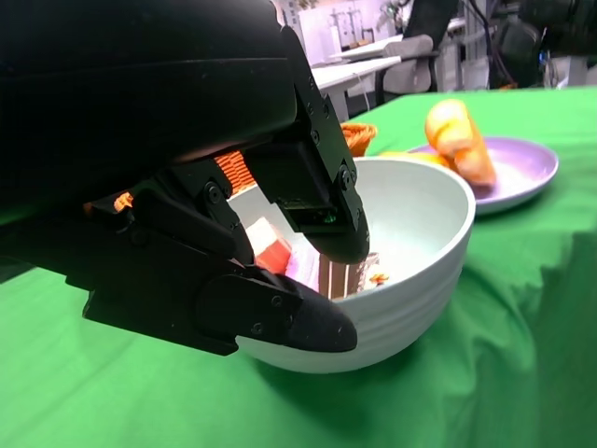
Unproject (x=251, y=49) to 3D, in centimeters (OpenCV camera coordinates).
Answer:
(-1.1, -3.6, 7.6)

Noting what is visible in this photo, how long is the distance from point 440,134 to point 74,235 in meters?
0.384

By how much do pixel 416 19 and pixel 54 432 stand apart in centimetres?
232.8

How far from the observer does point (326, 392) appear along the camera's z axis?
0.779ft

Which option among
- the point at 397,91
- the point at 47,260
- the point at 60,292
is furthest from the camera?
the point at 397,91

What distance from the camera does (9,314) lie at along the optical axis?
0.425 metres

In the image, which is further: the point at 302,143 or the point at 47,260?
the point at 302,143

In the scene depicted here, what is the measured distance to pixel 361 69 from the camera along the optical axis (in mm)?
1394

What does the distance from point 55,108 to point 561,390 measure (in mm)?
360

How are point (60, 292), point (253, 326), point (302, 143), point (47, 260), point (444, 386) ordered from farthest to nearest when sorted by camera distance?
point (60, 292), point (444, 386), point (302, 143), point (253, 326), point (47, 260)

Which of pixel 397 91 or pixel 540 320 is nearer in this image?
pixel 540 320

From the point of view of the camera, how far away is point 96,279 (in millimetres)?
76

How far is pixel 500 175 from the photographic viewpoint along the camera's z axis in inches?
16.78

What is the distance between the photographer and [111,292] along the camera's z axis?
0.078 metres

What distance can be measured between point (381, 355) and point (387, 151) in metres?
0.458

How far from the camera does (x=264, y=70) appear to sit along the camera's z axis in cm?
7.8

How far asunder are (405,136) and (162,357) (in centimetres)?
52.5

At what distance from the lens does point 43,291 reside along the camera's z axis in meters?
0.455

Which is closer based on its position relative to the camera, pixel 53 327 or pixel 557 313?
pixel 557 313

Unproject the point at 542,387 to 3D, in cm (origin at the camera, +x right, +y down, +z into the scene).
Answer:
(17.0, 11.6, 25.7)

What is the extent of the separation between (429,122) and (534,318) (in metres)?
0.231

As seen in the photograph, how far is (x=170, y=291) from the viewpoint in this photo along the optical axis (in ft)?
0.276

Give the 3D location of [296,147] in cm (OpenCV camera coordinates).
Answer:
(-0.3, -2.4, 11.4)
